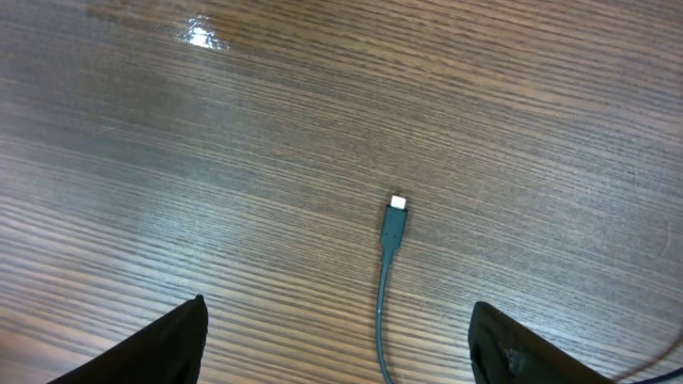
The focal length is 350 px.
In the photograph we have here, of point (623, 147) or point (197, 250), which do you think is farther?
point (197, 250)

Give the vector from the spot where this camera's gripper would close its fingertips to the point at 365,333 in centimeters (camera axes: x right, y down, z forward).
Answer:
(1.8, 5.7, 12.8)

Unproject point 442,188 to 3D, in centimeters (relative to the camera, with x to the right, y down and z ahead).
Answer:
(5.7, -0.2, 18.8)

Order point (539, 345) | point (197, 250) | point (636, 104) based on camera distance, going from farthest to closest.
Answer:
point (197, 250)
point (636, 104)
point (539, 345)

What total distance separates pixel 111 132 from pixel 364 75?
14.9cm

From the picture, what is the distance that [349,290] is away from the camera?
0.214 metres

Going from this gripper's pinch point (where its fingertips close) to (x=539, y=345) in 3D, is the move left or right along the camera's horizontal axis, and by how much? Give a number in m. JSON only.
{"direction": "right", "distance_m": 0.040}

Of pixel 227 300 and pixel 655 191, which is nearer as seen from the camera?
pixel 655 191

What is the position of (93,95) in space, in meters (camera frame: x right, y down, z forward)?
(-0.138, -0.054, 0.193)

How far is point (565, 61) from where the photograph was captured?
6.41 inches

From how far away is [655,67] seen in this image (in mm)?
160

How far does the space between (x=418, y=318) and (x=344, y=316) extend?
4.7 cm

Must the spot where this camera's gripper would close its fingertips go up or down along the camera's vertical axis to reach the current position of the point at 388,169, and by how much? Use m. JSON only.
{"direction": "up", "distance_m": 0.047}

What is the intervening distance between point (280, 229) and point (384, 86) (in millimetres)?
101

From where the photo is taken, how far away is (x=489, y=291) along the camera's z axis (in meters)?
0.204

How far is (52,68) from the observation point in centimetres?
19.1

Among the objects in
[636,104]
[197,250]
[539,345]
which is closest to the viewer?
[539,345]

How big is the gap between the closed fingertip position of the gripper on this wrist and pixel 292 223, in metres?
0.114

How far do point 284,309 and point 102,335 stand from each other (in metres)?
0.141

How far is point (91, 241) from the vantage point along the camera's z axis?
0.736 ft

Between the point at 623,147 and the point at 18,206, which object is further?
the point at 18,206

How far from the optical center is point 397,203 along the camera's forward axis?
18.9 centimetres

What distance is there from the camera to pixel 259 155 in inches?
7.61

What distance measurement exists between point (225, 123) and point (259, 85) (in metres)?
0.029

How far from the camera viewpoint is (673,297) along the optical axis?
0.193m

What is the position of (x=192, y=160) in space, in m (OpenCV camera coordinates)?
(-0.084, -0.018, 0.199)

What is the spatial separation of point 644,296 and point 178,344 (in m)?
0.241
